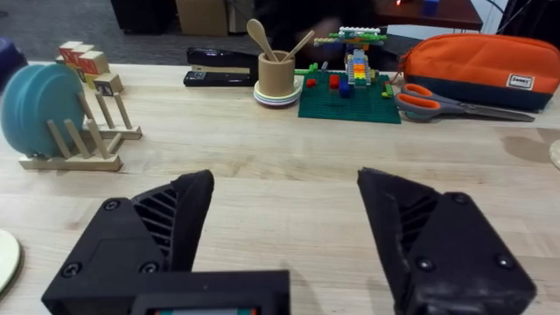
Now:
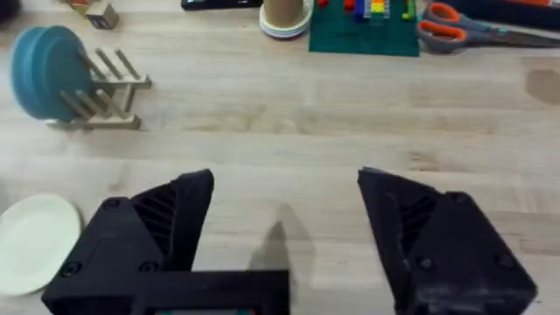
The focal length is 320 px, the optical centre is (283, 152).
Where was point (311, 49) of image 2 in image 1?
[300, 115]
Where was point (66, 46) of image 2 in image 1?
[68, 85]
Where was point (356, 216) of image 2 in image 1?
[353, 259]
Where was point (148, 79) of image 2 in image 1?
[139, 130]
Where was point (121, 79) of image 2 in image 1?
[112, 128]
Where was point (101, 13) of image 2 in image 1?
[108, 80]
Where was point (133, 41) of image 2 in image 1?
[132, 104]
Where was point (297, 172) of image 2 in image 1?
[286, 214]
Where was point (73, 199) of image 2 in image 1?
[20, 237]
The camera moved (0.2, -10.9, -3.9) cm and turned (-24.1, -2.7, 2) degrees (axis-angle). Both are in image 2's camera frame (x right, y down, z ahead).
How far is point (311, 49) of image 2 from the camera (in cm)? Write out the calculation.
Match in image 1: (300, 115)
Lens distortion: small
With the camera's turn undone = (300, 115) rotated by (24.1, 2.7, -2) degrees = (315, -39)
Parallax in y = -39 - 49 = -88 px
Pixels from centre = -39 - 152 = -191 px
Depth = (focal length * move down - pixels from centre * move ahead) / parallax = (320 * (-10.9) - (-191) * (-3.9)) / (-88) = (-3488 - 744.9) / (-88) = -4232.9 / (-88) = 48.1 cm
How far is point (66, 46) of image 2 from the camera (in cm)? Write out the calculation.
Match in image 1: (68, 85)
Lens distortion: small
With the camera's turn undone = (68, 85) rotated by (24.1, 2.7, -2) degrees = (45, -65)
Parallax in y = -65 - 46 = -111 px
Pixels from centre = -65 - 152 = -217 px
Depth = (focal length * move down - pixels from centre * move ahead) / parallax = (320 * (-10.9) - (-217) * (-3.9)) / (-111) = (-3488 - 846.3) / (-111) = -4334.3 / (-111) = 39.0 cm
